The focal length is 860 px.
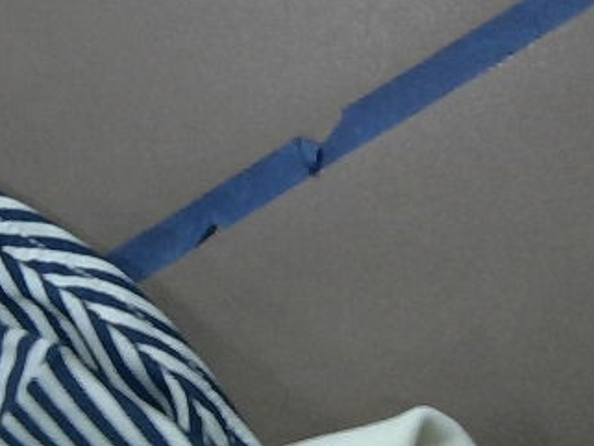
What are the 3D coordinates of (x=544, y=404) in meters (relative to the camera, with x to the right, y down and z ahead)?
(0.050, 0.037, 0.170)

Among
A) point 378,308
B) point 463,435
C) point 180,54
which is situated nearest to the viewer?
point 463,435

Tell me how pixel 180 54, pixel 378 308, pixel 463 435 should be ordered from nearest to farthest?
pixel 463 435, pixel 378 308, pixel 180 54

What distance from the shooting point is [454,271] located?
7.09 inches

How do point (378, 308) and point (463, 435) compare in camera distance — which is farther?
point (378, 308)

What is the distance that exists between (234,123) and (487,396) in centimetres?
8.4

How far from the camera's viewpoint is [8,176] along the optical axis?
0.681 ft

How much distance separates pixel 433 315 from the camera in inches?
7.03

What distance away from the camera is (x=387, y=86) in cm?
19.3

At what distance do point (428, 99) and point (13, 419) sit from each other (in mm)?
111

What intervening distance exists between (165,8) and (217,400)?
9.6 centimetres

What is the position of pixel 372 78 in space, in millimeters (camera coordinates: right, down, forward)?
(17, -33, 195)

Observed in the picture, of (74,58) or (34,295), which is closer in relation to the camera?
(34,295)

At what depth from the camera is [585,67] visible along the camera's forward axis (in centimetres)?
18.5

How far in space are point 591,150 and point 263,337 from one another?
0.081 metres

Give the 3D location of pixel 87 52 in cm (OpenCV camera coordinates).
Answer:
(-5.1, -4.1, 21.2)

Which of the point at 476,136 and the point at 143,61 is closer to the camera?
the point at 476,136

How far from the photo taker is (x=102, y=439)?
169mm

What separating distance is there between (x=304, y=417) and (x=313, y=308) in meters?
0.023

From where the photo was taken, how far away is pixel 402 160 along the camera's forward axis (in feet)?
0.618

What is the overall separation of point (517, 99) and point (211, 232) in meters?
0.074

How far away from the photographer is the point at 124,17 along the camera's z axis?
212 mm

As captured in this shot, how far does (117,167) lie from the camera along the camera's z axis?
0.664 feet
